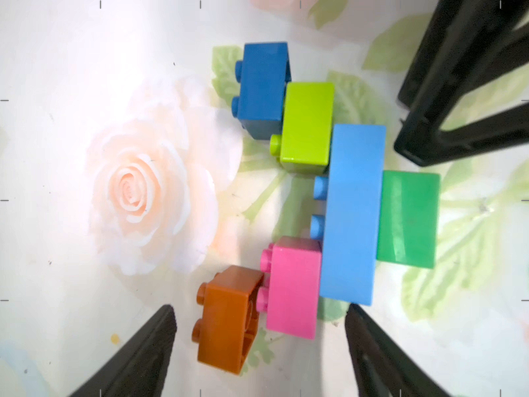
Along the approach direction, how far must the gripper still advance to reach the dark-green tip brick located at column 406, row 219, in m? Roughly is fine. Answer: 0.01 m.
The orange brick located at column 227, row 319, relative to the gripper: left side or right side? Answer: Left.
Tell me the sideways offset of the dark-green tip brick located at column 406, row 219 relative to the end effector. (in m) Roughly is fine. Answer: 0.06 m to the right.
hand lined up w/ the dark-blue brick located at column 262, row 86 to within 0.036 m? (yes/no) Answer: No.
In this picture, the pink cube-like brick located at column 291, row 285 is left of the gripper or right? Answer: Right.
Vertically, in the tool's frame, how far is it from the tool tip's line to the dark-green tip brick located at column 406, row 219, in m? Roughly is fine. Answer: 0.04 m up.
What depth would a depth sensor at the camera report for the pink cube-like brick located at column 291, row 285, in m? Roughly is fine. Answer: 0.09 m.
